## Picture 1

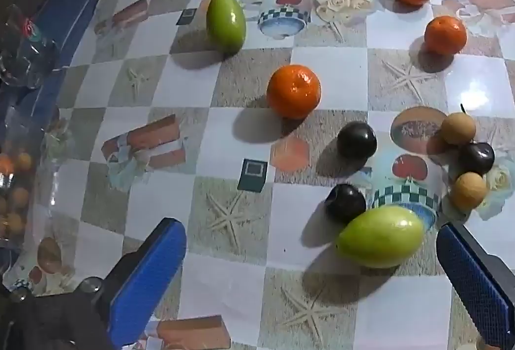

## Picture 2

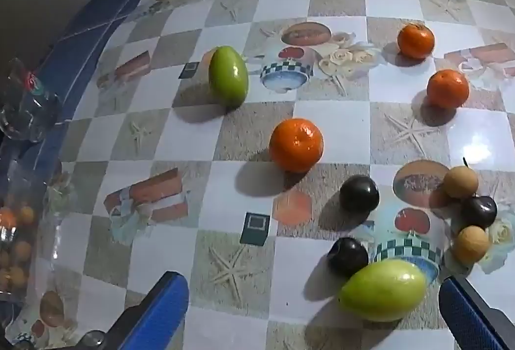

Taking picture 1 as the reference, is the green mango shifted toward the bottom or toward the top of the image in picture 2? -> Toward the bottom.
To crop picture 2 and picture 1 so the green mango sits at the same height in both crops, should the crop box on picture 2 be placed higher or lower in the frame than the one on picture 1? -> Lower.
